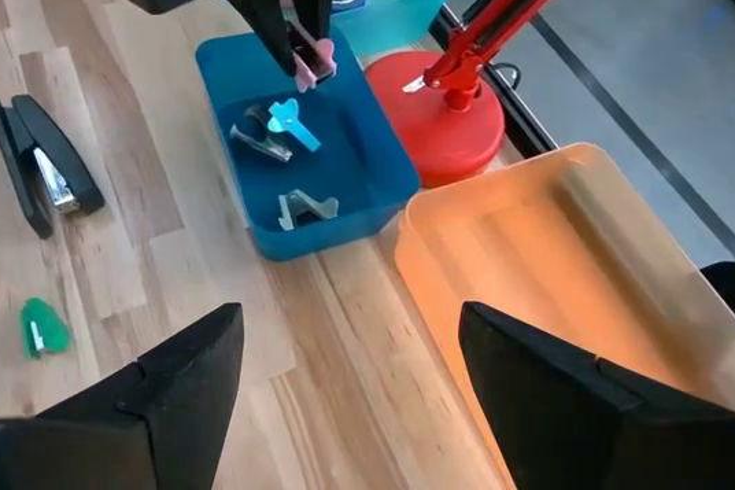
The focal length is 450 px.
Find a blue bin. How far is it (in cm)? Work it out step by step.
Location: (358, 172)
Opposite edges: (228, 157), (378, 108)
Size in pixels = √((378 - 228)² + (157 - 108)²) = 158 px
True size ≈ 13.5 cm
Distance from the camera = focal length × true size / size in pixels = 450 × 13.5 / 158 = 38.4 cm
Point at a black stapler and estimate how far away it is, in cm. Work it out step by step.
Location: (41, 158)
Opposite edges: (9, 173), (69, 140)
Size in pixels = √((69 - 9)² + (173 - 140)²) = 68 px
True size ≈ 5.0 cm
Distance from the camera = focal length × true size / size in pixels = 450 × 5.0 / 68 = 33.1 cm
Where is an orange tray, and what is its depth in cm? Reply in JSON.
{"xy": [538, 240], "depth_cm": 38.6}
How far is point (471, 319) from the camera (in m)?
0.101
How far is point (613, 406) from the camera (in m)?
0.060
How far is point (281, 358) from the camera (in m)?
0.323
